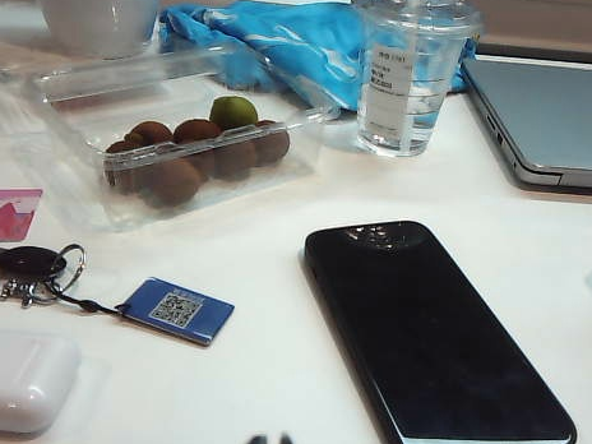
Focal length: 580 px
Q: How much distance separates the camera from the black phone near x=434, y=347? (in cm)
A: 27.4 centimeters or so.
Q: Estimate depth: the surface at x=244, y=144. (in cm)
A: Estimated at 35.5 centimeters.
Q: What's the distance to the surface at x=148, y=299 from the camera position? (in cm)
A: Approximately 29.7 centimeters.
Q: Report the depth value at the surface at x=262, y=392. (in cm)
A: Estimated at 26.0 centimeters.
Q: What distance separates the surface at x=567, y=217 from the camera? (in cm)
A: Approximately 39.6 centimeters.
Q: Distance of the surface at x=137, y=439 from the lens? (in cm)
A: Maybe 23.8 centimeters.
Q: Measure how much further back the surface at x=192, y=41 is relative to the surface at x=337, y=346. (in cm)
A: Just about 26.3 centimeters.
